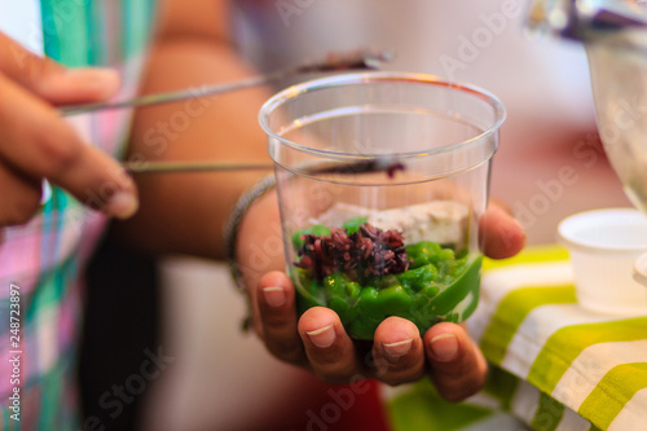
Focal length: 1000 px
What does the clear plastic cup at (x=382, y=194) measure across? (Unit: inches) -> ~3.6 in
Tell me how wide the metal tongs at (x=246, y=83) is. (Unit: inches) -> ~1.5 in
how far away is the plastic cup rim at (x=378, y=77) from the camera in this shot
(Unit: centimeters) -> ~40.5 cm
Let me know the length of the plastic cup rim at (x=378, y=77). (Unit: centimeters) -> ~9.5 cm
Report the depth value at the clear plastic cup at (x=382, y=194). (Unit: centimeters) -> ~37.9 cm
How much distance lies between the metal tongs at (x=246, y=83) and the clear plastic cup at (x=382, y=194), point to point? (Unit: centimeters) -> ~8.1 cm
